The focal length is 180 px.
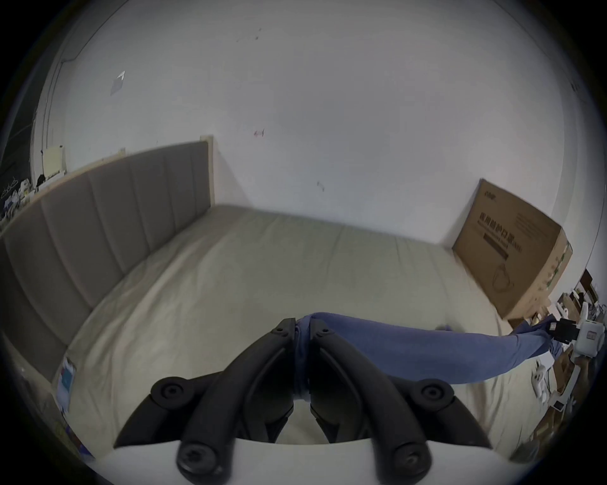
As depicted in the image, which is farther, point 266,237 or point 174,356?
point 266,237

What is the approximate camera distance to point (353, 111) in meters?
0.647

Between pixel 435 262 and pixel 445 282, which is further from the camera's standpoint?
pixel 435 262

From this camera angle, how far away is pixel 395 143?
2.273 feet

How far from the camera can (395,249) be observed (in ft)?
2.519

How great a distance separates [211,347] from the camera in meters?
0.302

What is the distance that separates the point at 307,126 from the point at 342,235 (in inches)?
20.95

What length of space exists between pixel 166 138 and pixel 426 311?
1524 mm

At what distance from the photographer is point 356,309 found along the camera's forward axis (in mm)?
452

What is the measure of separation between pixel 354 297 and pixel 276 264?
0.851 ft

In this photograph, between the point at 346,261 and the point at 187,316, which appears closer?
the point at 187,316

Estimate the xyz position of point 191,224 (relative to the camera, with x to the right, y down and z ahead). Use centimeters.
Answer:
(-52.1, -9.0, 73.0)

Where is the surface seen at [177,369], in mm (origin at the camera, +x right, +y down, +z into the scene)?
(-249, 248, 237)

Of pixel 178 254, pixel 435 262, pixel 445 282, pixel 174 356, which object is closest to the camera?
pixel 174 356

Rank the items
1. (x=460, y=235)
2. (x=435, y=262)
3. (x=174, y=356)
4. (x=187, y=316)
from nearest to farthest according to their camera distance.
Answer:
1. (x=174, y=356)
2. (x=187, y=316)
3. (x=435, y=262)
4. (x=460, y=235)

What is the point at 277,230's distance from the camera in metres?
0.757

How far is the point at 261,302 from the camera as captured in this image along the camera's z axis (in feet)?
1.408

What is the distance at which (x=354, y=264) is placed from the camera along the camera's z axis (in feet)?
2.063

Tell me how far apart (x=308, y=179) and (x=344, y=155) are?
20.9cm

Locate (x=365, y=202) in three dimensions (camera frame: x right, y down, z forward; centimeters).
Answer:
(31.7, -20.7, 87.0)

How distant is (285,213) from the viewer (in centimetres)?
93.7

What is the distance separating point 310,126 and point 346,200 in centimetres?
40.4

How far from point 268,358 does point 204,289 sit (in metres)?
0.445
